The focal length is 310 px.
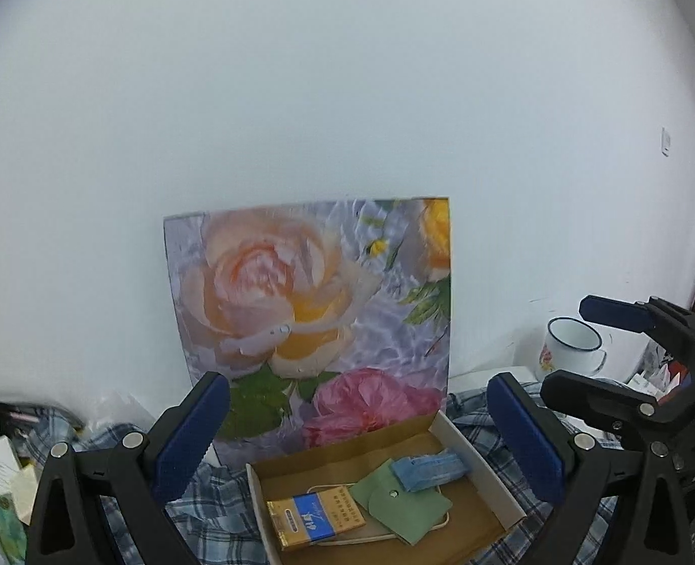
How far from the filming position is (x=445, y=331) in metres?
0.347

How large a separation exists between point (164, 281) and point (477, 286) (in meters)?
0.404

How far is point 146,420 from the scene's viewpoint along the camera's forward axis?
320mm

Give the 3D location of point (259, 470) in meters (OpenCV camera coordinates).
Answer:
(-0.097, 0.204, 0.283)

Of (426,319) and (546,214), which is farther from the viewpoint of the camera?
(546,214)

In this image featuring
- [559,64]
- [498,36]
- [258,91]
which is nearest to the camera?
[258,91]

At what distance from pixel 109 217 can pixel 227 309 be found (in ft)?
0.532

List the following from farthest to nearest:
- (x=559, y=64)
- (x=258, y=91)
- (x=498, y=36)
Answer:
(x=559, y=64), (x=498, y=36), (x=258, y=91)

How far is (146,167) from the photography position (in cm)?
23.9

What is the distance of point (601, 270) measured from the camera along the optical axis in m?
0.534

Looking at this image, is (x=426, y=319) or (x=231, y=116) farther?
(x=426, y=319)

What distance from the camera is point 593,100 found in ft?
1.238

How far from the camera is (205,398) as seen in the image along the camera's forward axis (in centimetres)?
9.4

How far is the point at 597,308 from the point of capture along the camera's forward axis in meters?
0.161

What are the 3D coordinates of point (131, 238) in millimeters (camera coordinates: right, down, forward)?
(-220, -44, 257)

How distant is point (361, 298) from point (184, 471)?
254 millimetres

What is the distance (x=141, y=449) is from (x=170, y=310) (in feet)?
0.878

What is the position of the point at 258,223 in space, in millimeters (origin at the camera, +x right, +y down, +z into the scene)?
(-83, -55, 278)

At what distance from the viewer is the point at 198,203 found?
269mm

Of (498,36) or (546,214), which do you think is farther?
(546,214)

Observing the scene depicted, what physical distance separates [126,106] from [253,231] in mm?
193

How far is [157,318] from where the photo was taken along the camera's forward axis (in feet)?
0.965

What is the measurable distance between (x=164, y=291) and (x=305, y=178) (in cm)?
18.9
